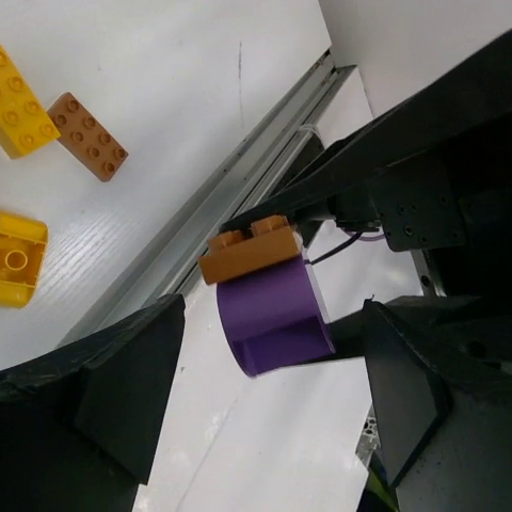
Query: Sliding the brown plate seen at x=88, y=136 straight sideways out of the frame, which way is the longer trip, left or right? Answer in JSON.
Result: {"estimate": "right"}
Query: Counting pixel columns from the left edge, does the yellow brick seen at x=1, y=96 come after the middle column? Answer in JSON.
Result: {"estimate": "no"}
